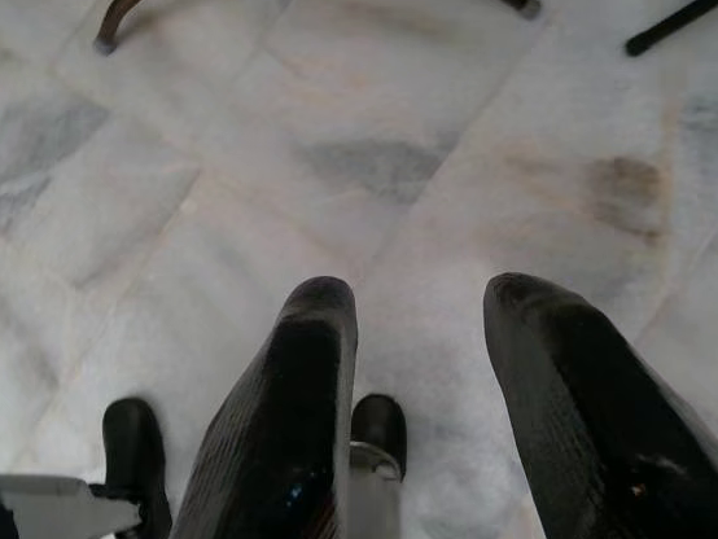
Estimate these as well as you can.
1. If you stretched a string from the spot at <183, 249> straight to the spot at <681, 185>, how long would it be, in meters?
It's about 0.659 meters.
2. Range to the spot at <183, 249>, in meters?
0.726 meters.
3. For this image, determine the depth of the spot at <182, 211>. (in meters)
Roughly 0.738 meters from the viewpoint.
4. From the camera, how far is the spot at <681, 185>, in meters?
Approximately 0.657 meters.
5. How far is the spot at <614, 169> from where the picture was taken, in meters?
The spot at <614, 169> sits about 0.670 meters away.
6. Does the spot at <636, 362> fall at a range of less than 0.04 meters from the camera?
No
